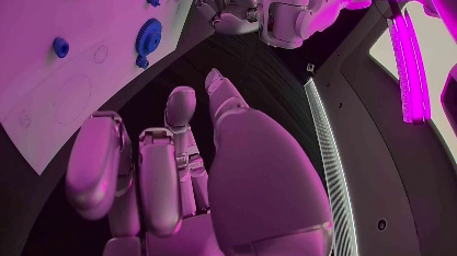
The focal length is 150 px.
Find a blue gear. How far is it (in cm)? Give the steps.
Location: (148, 38)
Opposite edges: (136, 63), (157, 21)
Size in pixels = sqrt((157 - 136)^2 + (63 - 21)^2) = 47 px
True size: about 7.5 cm
Depth = focal length * true size / size in pixels = 150 * 7.5 / 47 = 23.9 cm
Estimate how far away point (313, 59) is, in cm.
229.4
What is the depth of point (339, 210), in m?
1.09
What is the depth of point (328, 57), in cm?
221.3
